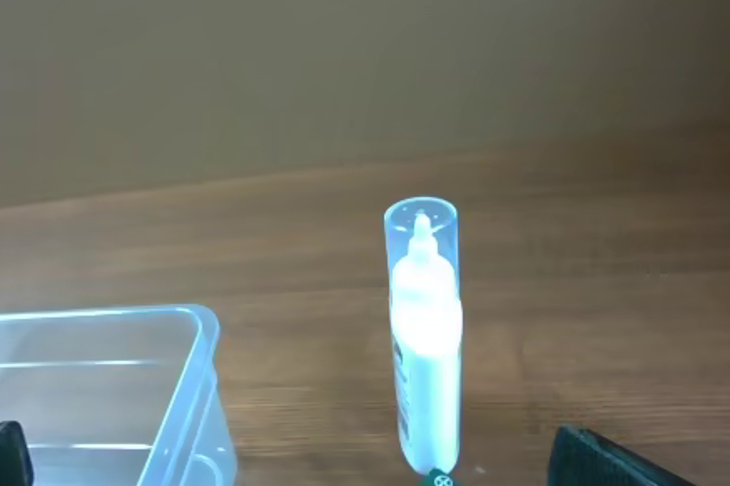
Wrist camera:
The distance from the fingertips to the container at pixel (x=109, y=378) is 23.2 cm.
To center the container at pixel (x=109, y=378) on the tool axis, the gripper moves 10.8 cm left and 11.6 cm down.
